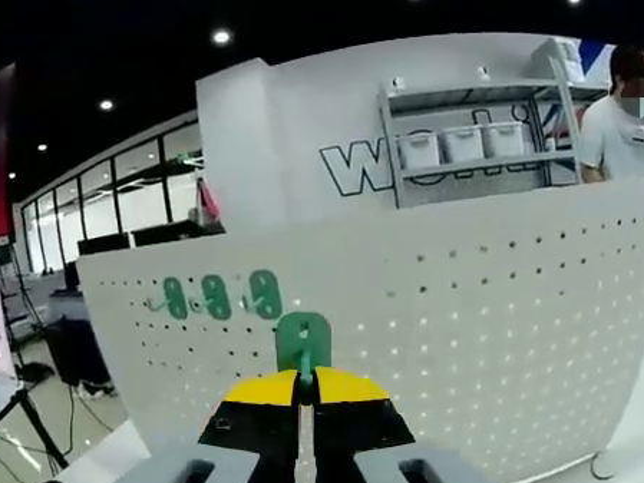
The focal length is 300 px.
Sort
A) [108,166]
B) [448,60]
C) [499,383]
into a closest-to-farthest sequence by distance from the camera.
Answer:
1. [499,383]
2. [448,60]
3. [108,166]

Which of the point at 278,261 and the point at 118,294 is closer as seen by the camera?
the point at 278,261

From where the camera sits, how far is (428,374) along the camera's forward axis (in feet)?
0.773

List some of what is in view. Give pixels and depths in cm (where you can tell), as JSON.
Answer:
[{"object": "stand", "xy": [38, 426]}, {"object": "green hook assembly", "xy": [303, 340], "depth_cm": 12.9}, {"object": "person", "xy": [624, 132]}, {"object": "plate", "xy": [488, 290], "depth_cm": 21.4}]

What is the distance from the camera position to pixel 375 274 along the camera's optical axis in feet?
0.760

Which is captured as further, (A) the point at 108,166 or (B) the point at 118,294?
(A) the point at 108,166

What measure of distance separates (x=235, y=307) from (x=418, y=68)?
2816mm

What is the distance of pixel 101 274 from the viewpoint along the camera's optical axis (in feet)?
0.995

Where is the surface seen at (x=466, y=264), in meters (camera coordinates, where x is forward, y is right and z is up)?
(0.215, 0.112, -0.018)

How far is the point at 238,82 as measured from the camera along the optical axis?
2436 mm

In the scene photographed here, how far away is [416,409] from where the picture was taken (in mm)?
243

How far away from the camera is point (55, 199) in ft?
13.437

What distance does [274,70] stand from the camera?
260.7 centimetres

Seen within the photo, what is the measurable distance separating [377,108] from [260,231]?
2.576 meters

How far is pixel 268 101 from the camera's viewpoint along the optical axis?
2486 millimetres

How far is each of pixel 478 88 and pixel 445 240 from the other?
222.1 centimetres

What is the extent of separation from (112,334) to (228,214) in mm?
2399

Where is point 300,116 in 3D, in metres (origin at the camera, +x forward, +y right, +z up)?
(2.625, -0.190, 1.148)
